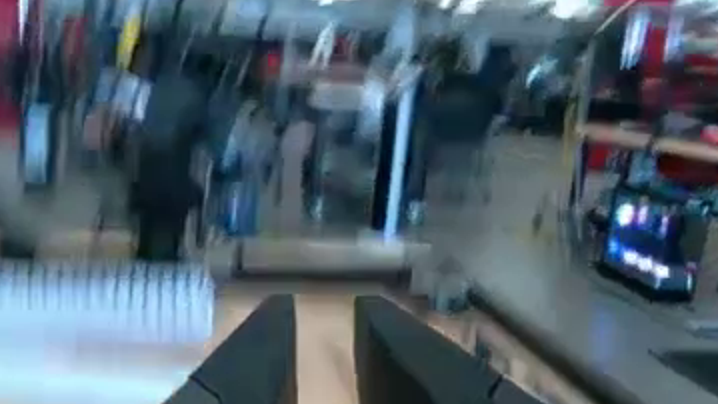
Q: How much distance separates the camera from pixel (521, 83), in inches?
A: 156.9 in
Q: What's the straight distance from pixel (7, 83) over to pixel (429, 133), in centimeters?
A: 227.2 cm
